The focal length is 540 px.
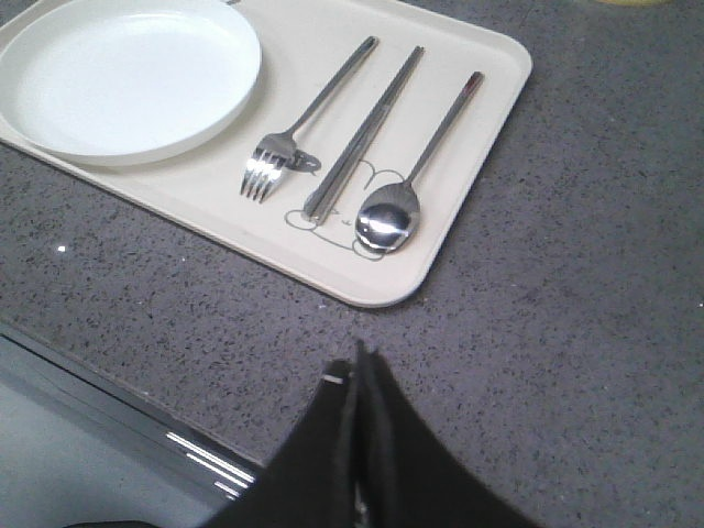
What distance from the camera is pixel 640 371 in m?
0.289

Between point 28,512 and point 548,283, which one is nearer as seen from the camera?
point 548,283

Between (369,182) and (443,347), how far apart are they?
122 millimetres

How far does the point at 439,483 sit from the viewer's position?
69 mm

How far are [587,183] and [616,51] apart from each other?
14.9 centimetres

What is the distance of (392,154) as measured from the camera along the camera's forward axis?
1.211ft

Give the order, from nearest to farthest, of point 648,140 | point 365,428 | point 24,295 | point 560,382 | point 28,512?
point 365,428, point 560,382, point 24,295, point 648,140, point 28,512

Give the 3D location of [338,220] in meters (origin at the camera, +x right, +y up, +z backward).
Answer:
(-0.007, 0.019, -0.338)

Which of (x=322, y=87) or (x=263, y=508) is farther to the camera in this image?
(x=322, y=87)

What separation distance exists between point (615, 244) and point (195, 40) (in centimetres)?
33.7

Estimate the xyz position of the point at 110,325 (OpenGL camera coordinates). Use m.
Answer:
(-0.131, -0.041, -0.300)

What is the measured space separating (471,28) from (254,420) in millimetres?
335

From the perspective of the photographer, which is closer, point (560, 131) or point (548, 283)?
point (548, 283)

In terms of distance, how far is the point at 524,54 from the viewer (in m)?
0.411

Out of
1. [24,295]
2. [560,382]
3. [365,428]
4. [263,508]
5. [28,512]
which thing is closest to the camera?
[263,508]

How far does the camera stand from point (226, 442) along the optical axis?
10.46 inches

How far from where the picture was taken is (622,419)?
0.275 metres

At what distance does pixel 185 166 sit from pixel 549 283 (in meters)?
0.240

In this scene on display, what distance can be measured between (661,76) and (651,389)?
0.856 ft

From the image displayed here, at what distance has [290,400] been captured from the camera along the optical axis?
0.278m

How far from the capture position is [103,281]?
1.032 feet

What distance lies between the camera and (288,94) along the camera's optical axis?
15.68 inches

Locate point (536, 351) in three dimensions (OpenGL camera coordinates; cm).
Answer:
(10.1, -5.4, -29.4)
